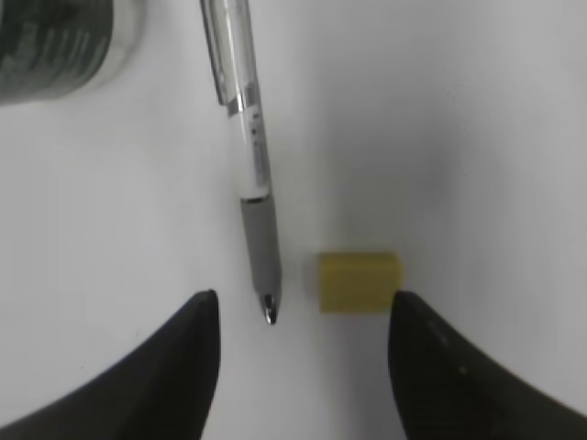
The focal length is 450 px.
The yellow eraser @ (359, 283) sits 17.6 centimetres from the camera.
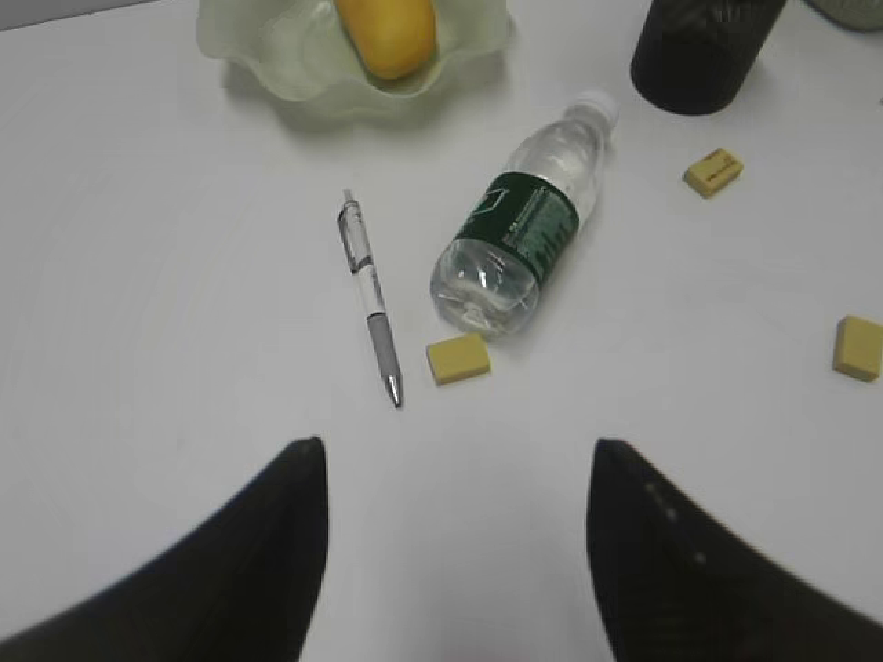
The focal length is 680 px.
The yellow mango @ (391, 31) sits 44.8 centimetres from the camera.
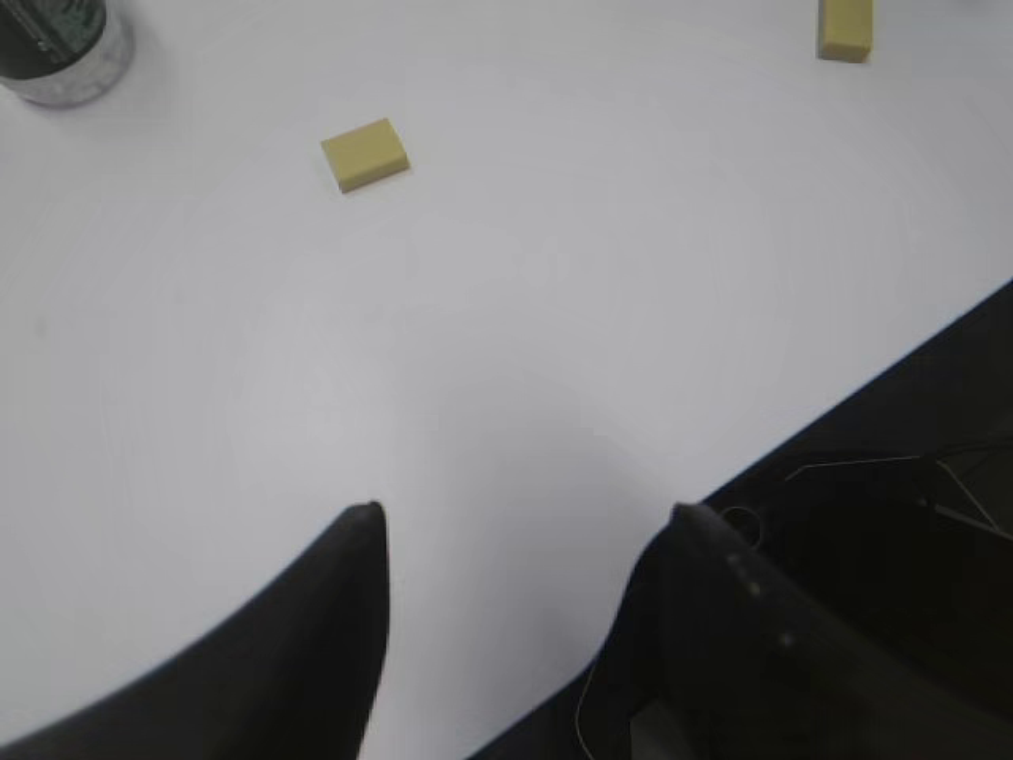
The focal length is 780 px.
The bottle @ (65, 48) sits 32.3 centimetres from the camera.
